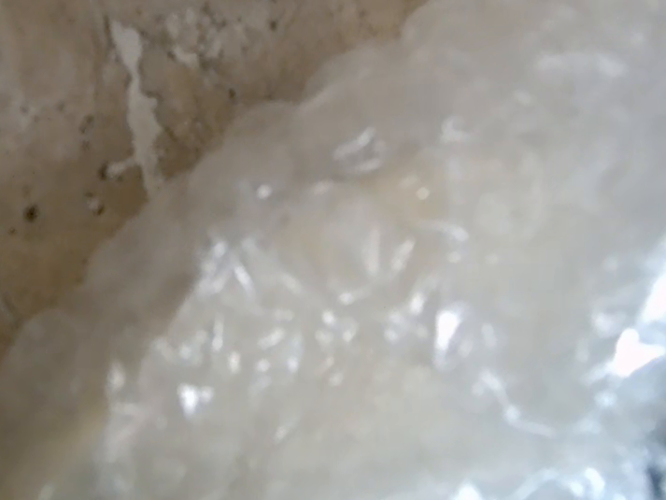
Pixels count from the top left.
What's the range from the camera to the point at [376, 35]? Roughly is fine.
Roughly 9 cm.
How far are the point at [66, 48] and the point at [215, 102] from each other? Roughly is fine.
Roughly 2 cm.
Estimate depth: the point at [68, 170]. Roughly is fine.
Roughly 6 cm.
Say which is more distant from the camera: the point at [295, 31] or the point at [82, 3].
The point at [295, 31].
The point at [66, 48] — depth? Roughly is fine.
Roughly 6 cm.
I'd like the distance from the camera to the point at [128, 196]. Roughly is fine.
Roughly 7 cm.
Need depth of the point at [215, 102] from the camera. Roughly is fine.
Roughly 8 cm.
Judging from the image, how far is the point at [128, 196] from the point at [376, 35]? Roughly is fine.
Roughly 4 cm.
